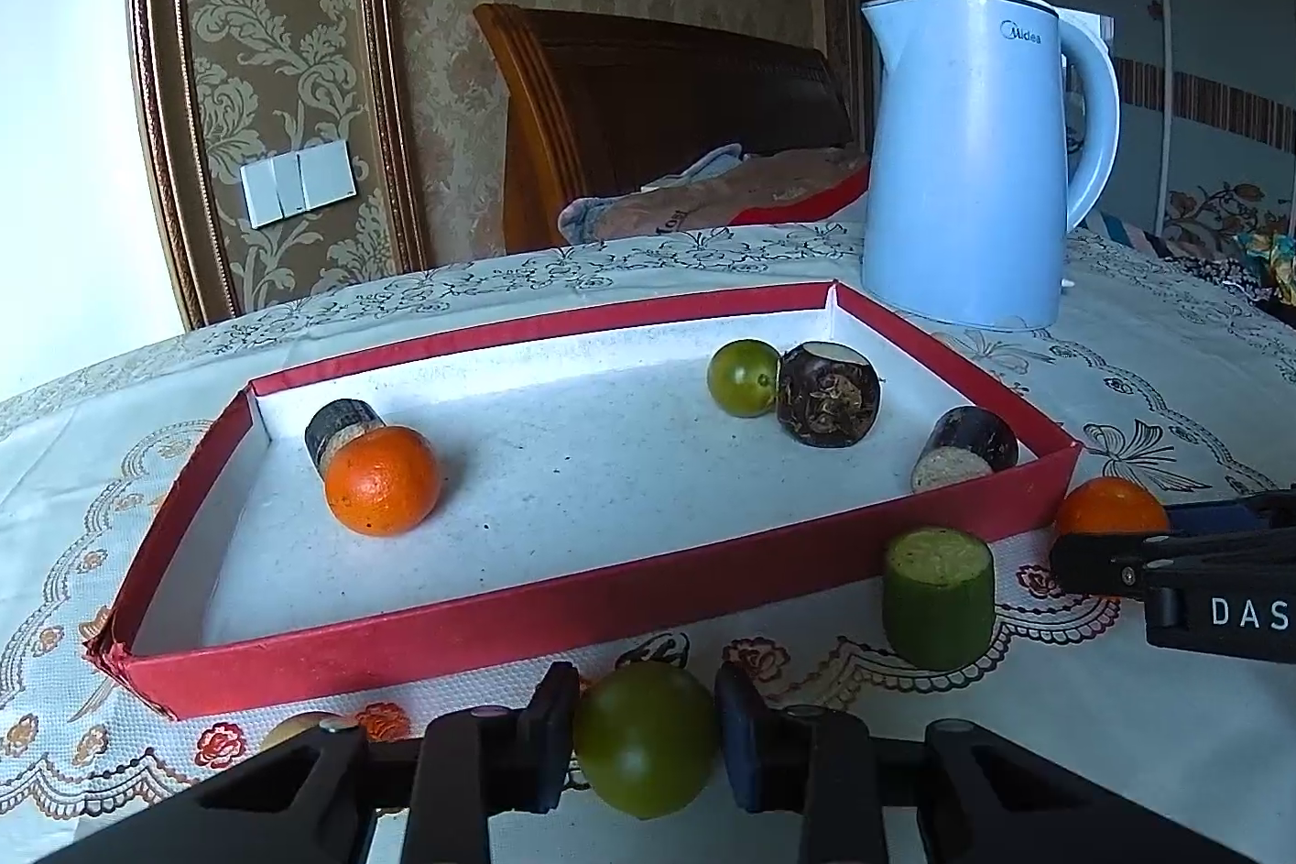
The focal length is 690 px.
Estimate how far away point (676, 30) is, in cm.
138.8
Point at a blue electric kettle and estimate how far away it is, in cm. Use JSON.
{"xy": [974, 153], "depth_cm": 35.0}
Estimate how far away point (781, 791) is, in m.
0.099
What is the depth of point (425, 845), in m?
0.065
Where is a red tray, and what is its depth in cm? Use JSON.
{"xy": [471, 629], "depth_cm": 17.4}
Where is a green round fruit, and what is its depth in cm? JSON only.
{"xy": [645, 737], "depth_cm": 13.0}
